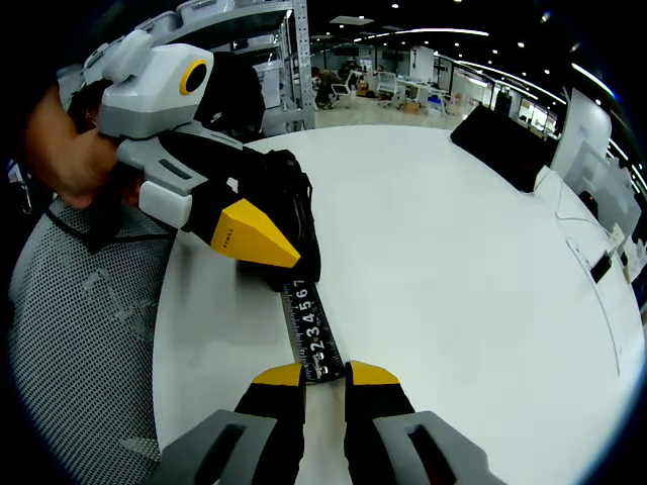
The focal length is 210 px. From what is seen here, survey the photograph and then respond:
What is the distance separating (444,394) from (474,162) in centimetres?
39.4

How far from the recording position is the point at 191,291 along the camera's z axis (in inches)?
6.27

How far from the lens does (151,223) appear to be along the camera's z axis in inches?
7.83

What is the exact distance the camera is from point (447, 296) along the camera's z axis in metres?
0.15

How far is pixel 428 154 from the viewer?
1.017 feet

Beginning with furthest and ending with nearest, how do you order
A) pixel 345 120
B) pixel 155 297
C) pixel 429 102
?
pixel 429 102 → pixel 345 120 → pixel 155 297

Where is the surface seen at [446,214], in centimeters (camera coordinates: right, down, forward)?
(13.4, -4.5, 20.8)

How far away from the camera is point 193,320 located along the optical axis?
142 mm

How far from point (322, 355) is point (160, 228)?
0.801 feet

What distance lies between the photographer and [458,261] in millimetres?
168

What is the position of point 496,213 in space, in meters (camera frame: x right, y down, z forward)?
(0.223, -0.054, 0.209)

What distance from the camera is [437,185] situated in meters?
0.25

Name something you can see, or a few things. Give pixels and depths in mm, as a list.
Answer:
- blade (306, 322): 130 mm

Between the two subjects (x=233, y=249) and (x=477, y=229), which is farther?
(x=477, y=229)

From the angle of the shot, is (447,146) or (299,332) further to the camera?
(447,146)

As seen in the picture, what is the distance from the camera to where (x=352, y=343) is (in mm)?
132

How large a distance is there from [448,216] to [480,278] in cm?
8.2

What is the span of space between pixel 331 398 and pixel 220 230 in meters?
0.12
